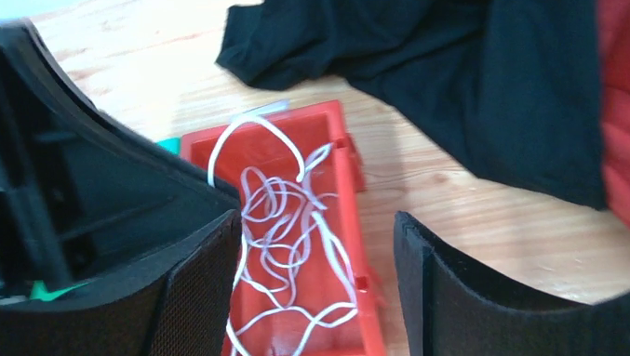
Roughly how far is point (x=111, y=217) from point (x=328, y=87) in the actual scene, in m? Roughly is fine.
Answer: About 0.25 metres, straight-line.
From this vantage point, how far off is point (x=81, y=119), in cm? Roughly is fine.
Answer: 15 centimetres or so.
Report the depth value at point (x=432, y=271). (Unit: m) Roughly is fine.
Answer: About 0.09 metres.
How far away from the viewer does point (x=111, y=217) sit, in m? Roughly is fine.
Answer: Around 0.17 metres.
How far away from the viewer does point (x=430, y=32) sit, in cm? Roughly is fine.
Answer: I'd estimate 32 centimetres.
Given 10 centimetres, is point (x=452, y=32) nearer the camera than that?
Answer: No
